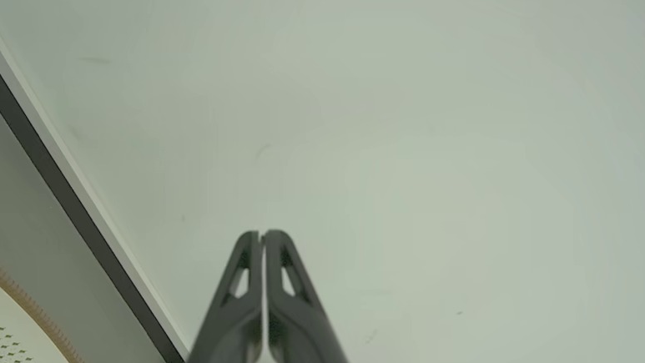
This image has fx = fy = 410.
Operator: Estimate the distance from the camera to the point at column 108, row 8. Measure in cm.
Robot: The point at column 108, row 8 lies at roughly 52.1 centimeters from the camera.
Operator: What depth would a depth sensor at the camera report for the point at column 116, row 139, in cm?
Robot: The point at column 116, row 139 appears at a camera distance of 59.9 centimeters.
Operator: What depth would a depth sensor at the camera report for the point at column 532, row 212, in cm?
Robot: The point at column 532, row 212 appears at a camera distance of 67.4 centimeters.
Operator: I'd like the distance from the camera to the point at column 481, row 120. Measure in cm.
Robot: The depth of the point at column 481, row 120 is 61.0 centimeters.
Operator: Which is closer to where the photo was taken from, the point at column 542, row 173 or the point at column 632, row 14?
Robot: Between the point at column 542, row 173 and the point at column 632, row 14, the one that comes first in depth is the point at column 632, row 14.
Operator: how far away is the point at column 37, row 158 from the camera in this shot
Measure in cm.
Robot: The distance from the camera to the point at column 37, row 158 is 59.9 centimeters.
